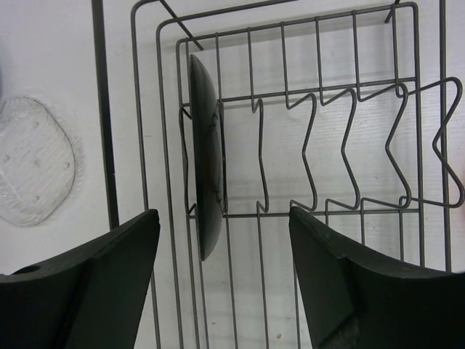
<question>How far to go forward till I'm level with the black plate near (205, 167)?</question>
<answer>Around 28 mm to go.</answer>
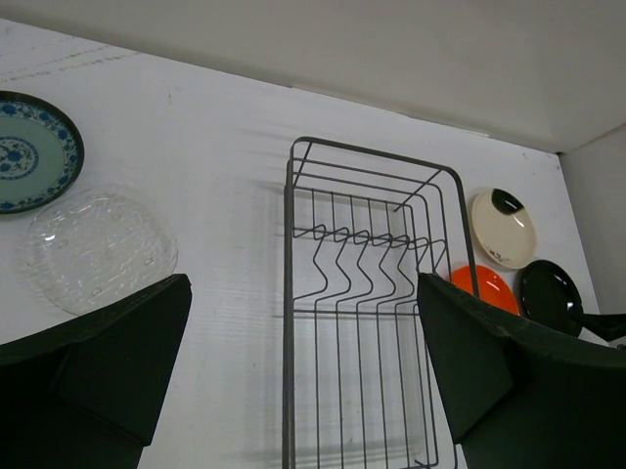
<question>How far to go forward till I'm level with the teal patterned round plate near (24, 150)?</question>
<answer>Around 268 mm to go.</answer>
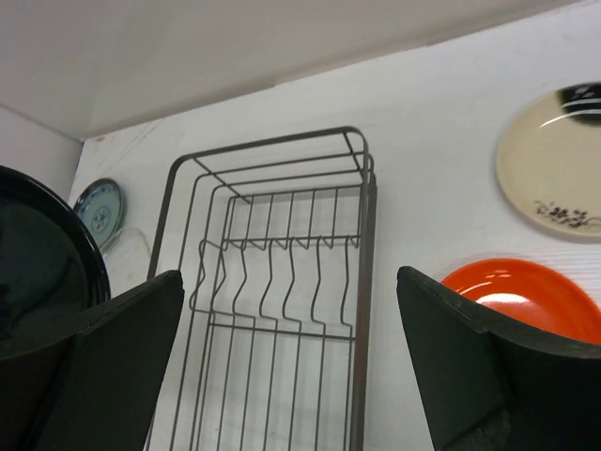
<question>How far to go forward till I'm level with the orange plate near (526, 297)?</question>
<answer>Around 83 mm to go.</answer>
